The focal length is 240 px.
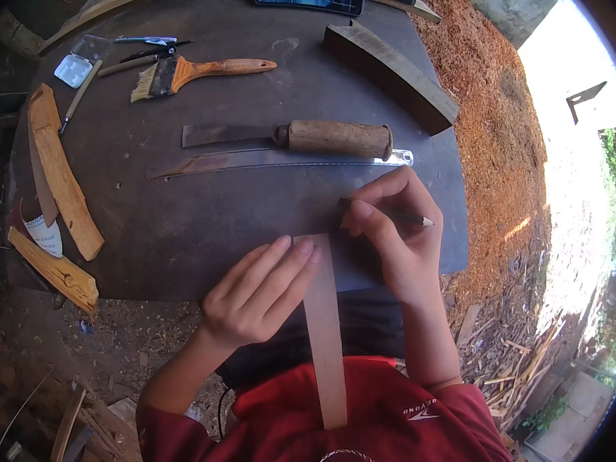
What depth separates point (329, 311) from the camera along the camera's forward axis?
0.232 meters

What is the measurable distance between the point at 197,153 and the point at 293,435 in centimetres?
35.0

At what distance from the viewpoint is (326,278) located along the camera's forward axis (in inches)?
9.13

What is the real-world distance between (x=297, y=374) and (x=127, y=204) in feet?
1.104

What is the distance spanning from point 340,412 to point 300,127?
1.096ft

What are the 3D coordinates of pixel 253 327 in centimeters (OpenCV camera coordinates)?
(-4.7, 8.5, 19.1)

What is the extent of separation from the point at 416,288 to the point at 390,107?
8.47 inches

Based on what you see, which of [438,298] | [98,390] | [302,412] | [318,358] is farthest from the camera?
[98,390]

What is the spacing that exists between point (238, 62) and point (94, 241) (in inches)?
10.25

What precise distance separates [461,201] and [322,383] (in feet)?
0.949

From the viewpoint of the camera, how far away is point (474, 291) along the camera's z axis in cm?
113.5

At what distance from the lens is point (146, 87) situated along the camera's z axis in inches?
7.57

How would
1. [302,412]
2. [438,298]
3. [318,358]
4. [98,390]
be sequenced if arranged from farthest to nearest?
[98,390], [302,412], [318,358], [438,298]

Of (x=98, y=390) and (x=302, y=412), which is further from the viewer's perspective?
(x=98, y=390)

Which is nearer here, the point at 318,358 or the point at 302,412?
the point at 318,358

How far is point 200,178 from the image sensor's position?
218 millimetres

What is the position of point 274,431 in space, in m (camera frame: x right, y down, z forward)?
(-0.037, 0.254, 0.218)

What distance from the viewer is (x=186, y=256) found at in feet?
0.712

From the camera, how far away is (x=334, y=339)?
234 mm

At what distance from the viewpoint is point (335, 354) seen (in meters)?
0.233

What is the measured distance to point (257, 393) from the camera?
1.045ft

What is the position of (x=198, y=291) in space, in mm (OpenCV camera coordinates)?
(-113, 63, 221)

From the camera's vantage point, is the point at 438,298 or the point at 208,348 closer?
the point at 438,298
